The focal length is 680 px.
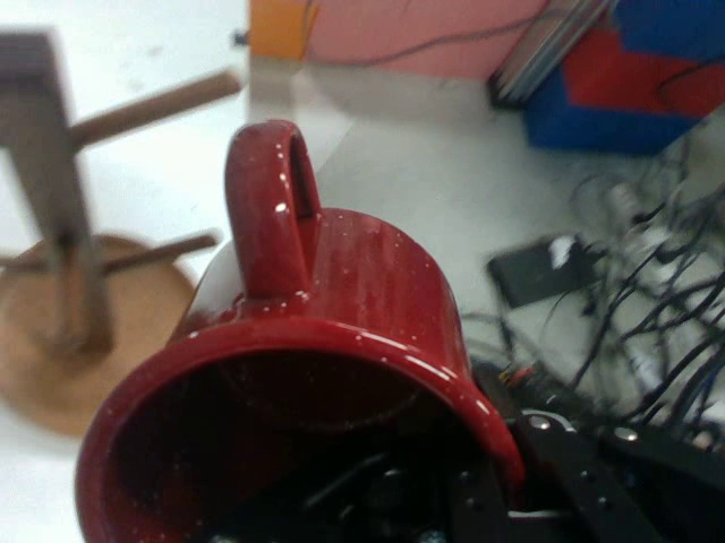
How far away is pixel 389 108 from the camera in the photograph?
4.312ft

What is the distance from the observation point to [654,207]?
140.5 cm

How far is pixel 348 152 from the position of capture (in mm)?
1249

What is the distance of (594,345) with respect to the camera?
1242 mm

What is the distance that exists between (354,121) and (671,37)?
544 millimetres

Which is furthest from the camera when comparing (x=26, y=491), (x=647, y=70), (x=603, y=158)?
(x=603, y=158)

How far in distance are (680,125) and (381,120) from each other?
581 millimetres

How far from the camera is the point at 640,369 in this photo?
1.263 metres

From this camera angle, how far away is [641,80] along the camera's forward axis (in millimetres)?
1194

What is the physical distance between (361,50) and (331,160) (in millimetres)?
220

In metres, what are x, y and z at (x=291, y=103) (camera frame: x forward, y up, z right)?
(1.249, 0.305, -0.130)

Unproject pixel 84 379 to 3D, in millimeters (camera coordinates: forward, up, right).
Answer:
(458, -72, -185)

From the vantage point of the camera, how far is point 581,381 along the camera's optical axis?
48.12 inches

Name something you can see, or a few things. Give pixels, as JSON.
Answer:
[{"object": "wooden rack", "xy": [58, 226]}]

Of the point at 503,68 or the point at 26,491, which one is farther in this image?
the point at 503,68

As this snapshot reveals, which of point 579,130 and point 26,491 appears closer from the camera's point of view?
point 26,491

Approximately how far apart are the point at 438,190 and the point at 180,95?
3.499 ft

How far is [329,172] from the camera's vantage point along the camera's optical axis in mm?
1222
